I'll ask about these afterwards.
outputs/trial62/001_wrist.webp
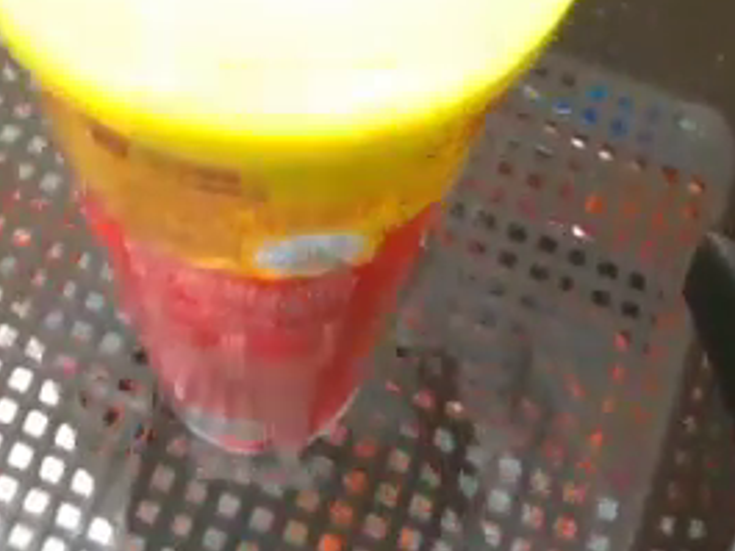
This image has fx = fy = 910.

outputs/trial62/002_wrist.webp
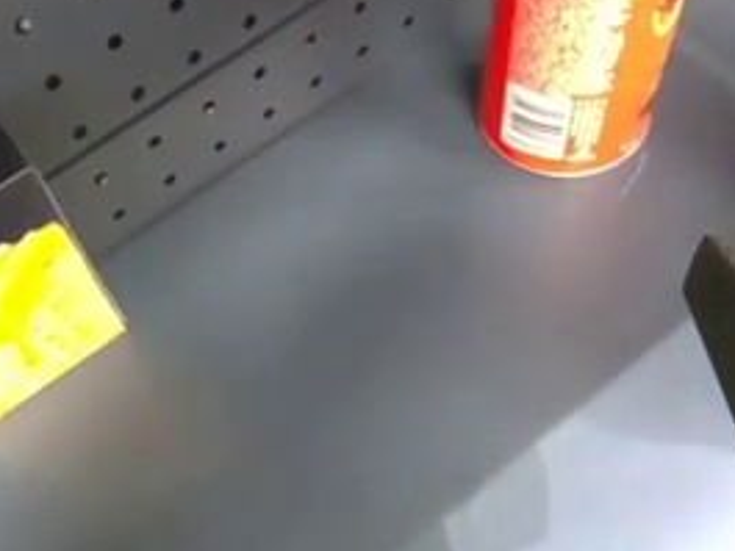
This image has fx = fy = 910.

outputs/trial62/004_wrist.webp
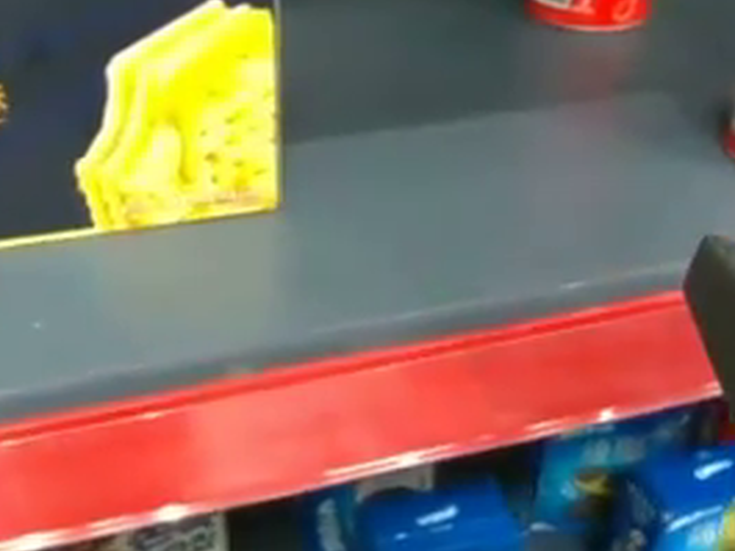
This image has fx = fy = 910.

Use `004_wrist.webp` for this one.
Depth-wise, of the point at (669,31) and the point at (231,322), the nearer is the point at (231,322).
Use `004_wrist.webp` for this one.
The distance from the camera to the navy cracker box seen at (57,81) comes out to 0.29 metres.
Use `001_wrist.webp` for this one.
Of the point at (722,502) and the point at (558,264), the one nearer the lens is the point at (722,502).
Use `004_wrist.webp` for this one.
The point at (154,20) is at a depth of 0.29 metres.
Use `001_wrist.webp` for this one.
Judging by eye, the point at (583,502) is 0.30 metres from the camera.
